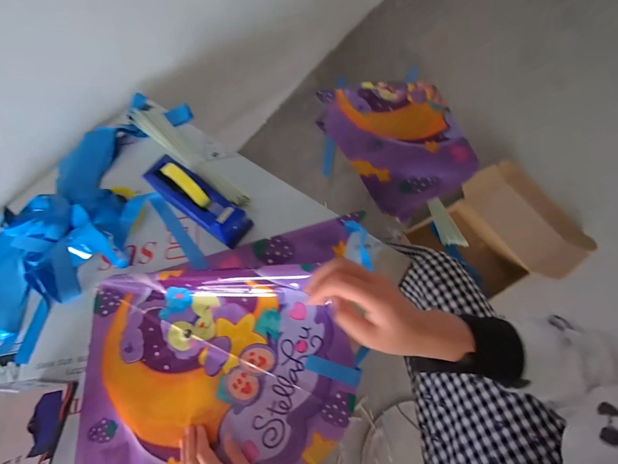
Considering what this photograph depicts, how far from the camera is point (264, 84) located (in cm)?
124.8

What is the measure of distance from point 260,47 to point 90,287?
3.726ft

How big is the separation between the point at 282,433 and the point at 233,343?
0.16 metres

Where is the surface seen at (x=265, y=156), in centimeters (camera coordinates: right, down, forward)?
(-18.4, -32.2, 117.2)

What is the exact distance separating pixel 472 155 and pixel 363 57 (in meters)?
1.52

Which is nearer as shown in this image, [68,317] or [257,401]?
[257,401]

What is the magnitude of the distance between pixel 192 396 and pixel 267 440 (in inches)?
5.73

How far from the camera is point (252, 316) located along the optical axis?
0.51 metres

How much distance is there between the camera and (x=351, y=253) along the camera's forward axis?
0.55m

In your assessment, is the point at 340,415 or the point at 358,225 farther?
the point at 358,225

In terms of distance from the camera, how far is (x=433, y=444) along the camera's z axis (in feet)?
1.35

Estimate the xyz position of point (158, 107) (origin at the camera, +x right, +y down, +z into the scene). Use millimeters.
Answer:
(-403, -333, 738)

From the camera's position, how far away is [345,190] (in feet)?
3.49

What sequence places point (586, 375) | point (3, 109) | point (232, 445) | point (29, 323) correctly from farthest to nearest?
point (3, 109) > point (29, 323) > point (232, 445) > point (586, 375)

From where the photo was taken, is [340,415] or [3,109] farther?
[3,109]

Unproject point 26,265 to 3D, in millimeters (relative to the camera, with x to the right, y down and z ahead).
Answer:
(-552, 65, 540)

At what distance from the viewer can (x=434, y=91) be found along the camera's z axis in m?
0.77

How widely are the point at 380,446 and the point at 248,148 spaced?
1.17 m

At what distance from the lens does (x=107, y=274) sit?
557mm

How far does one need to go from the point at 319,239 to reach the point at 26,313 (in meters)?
0.57

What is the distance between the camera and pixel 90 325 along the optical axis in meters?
0.52

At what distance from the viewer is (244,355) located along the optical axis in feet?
1.60

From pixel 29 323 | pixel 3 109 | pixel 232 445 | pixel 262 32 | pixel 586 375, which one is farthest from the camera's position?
pixel 262 32
